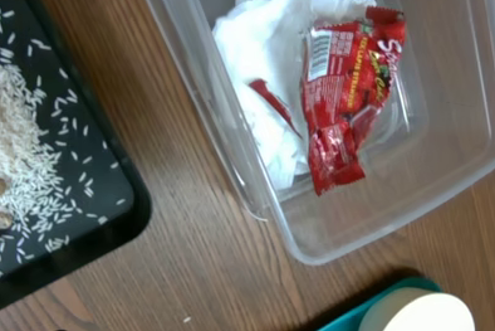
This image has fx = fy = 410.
The distance from the black tray @ (111, 220) to the red wrapper @ (343, 88) is 19.6 cm.
Measured end to end, the red wrapper is approximately 12.3 cm.
Measured from the camera, the black tray is 30.1 cm away.
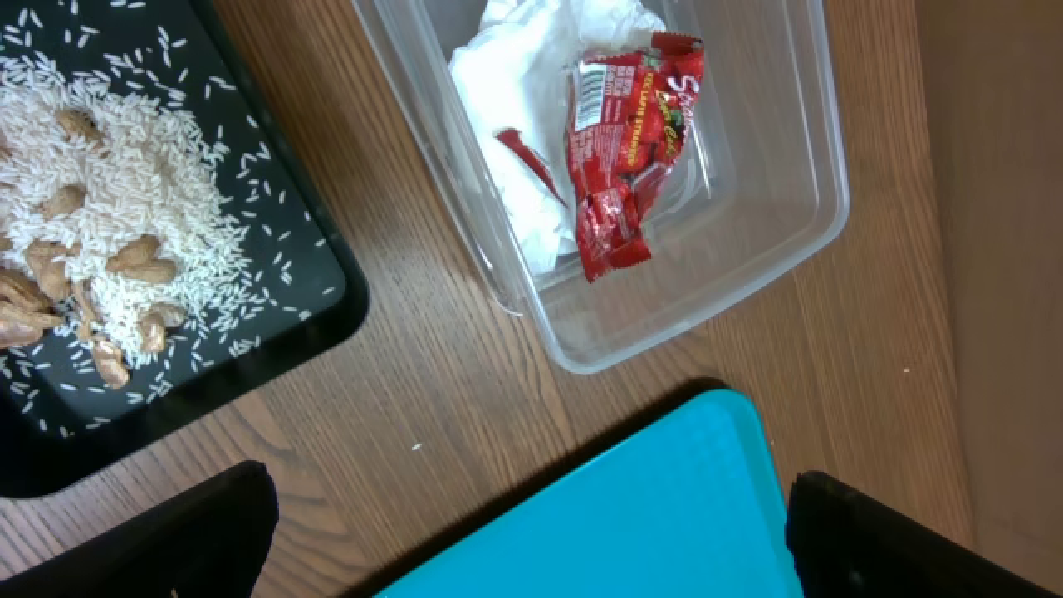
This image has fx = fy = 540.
Measured from the camera, the red wrapper is 28.3 cm away.
